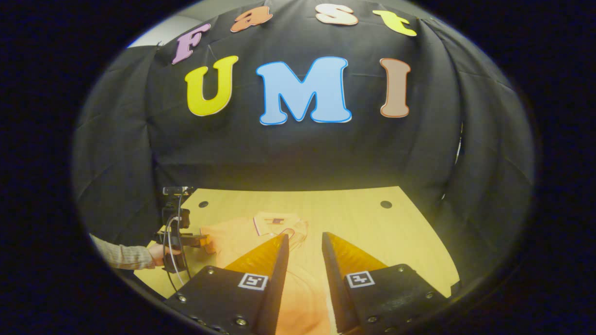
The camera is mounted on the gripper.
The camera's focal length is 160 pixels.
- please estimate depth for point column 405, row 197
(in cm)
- About 63.3cm.
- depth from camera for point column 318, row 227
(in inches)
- About 20.8in.
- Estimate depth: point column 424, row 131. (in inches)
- About 24.1in.
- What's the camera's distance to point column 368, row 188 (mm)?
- About 791mm.
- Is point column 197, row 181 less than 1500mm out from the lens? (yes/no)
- Yes.
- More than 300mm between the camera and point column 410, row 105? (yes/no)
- Yes.
